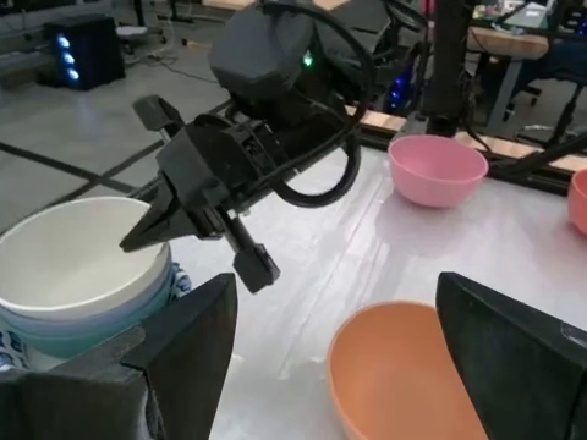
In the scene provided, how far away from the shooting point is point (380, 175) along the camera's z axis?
0.76 meters

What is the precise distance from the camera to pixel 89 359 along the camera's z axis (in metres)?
0.06

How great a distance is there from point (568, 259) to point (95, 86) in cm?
380.7

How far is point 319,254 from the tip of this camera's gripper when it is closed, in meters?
0.45

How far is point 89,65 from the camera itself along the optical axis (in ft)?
11.04

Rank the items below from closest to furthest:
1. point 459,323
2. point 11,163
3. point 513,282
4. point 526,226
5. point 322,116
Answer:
1. point 459,323
2. point 322,116
3. point 513,282
4. point 526,226
5. point 11,163

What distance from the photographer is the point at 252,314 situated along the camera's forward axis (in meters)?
0.47

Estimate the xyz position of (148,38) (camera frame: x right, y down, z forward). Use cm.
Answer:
(-164.9, -206.9, 454.3)

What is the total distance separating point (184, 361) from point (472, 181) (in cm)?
58.6

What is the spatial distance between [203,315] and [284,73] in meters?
0.20

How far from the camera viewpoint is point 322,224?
62.0 centimetres

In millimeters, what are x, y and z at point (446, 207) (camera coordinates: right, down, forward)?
(244, -20, 624)

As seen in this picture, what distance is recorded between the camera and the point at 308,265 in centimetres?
54.0

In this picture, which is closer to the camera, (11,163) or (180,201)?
(180,201)

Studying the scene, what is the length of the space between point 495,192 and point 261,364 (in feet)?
1.80

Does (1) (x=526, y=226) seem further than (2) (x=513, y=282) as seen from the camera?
Yes

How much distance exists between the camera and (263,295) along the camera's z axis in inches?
19.33

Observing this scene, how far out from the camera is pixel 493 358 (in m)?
0.08

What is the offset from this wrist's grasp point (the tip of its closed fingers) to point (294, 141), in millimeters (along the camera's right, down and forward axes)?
(-11, -77, 177)

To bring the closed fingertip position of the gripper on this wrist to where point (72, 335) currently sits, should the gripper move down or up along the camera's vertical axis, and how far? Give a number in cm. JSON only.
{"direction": "down", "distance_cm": 7.1}

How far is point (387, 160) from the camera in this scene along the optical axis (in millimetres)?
808

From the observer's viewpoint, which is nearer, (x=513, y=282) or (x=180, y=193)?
(x=180, y=193)

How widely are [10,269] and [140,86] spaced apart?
12.218 ft

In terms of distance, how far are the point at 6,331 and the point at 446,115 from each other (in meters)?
0.66

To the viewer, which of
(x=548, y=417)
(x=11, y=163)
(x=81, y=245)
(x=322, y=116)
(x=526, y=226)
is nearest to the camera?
(x=548, y=417)

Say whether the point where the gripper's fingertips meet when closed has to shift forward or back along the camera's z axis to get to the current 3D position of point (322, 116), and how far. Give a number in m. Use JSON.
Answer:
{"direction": "forward", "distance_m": 0.173}

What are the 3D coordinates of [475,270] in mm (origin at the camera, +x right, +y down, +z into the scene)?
(252, 70, 543)
